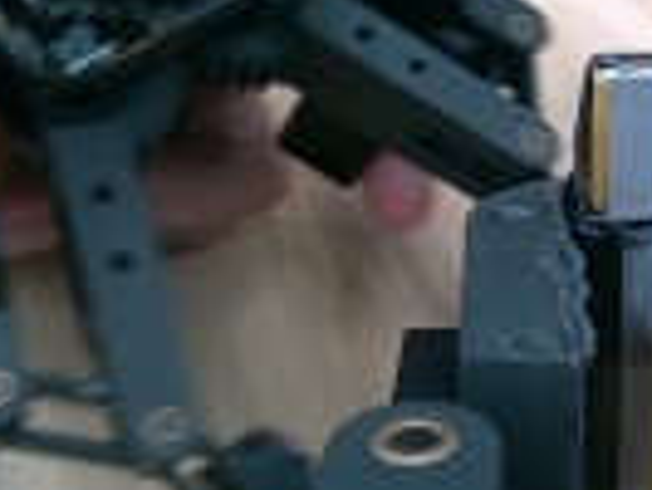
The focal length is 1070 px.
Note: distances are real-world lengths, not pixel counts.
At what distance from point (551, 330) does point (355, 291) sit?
6.09 inches

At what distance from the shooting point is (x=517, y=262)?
0.291 feet

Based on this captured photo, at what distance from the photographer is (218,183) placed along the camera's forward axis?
0.710ft

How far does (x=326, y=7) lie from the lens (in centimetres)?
17.3

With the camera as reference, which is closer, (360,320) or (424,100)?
(424,100)

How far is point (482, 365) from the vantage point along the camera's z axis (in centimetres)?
7.5

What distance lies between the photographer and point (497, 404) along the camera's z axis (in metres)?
0.076

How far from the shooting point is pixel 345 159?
204 millimetres

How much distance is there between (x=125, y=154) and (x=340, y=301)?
0.081m

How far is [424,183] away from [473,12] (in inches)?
1.62

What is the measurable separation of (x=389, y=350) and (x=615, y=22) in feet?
0.418

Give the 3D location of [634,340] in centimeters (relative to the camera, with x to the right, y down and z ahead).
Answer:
(2.8, 0.9, 9.3)

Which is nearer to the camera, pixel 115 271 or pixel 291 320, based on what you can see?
pixel 115 271

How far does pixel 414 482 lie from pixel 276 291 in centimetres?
17.1

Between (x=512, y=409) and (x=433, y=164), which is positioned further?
(x=433, y=164)

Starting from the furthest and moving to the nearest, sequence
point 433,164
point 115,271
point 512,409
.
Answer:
point 433,164 > point 115,271 > point 512,409

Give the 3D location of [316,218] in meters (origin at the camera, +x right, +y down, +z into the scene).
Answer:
(-0.001, -0.006, 0.251)

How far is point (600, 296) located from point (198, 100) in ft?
0.441

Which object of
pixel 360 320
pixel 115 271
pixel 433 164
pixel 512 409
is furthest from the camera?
pixel 360 320

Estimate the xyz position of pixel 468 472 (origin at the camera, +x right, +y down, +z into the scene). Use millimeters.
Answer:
(9, 14, 67)

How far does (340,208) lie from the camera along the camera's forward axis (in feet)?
0.826

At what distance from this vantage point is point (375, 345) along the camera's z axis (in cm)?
22.0

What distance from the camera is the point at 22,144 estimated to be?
177 mm
